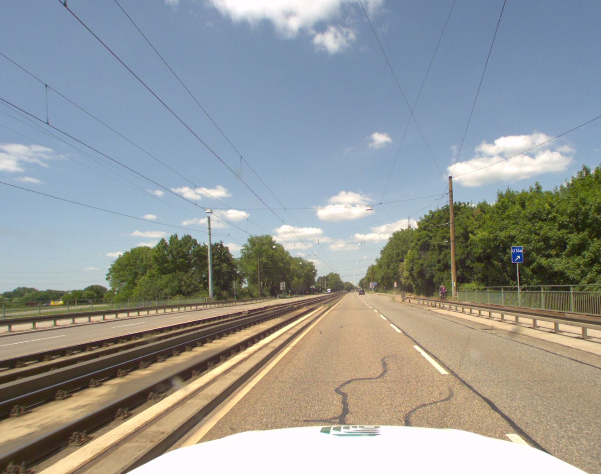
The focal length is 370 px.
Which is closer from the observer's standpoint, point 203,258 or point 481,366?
point 481,366

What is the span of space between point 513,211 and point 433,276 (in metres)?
20.5

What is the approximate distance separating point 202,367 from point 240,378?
1.39 meters

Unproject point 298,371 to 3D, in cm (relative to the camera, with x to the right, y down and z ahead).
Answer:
(-2, 245, 656)

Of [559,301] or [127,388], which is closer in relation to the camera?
[127,388]

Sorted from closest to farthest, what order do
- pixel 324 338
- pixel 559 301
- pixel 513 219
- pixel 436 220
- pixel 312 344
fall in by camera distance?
pixel 312 344 → pixel 324 338 → pixel 559 301 → pixel 513 219 → pixel 436 220

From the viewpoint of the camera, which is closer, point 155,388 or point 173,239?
point 155,388

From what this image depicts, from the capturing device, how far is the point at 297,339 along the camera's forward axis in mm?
10608

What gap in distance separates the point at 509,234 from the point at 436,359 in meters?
19.2

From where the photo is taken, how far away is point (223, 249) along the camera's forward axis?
6891 centimetres

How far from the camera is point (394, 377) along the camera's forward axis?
579 cm

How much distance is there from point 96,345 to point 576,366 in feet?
39.7

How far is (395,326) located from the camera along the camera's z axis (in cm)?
1351

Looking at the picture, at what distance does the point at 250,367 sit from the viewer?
657 cm

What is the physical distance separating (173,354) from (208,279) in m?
58.4

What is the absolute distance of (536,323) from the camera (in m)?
12.1

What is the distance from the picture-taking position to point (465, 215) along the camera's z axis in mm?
36020

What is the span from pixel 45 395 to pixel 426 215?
5189 cm

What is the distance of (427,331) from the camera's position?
38.2 feet

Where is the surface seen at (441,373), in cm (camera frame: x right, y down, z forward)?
(245, 233, 588)

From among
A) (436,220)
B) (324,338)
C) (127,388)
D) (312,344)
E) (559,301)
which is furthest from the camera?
(436,220)

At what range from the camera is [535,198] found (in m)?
25.5

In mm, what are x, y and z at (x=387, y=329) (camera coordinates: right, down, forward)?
(3168, 3277, 12618)
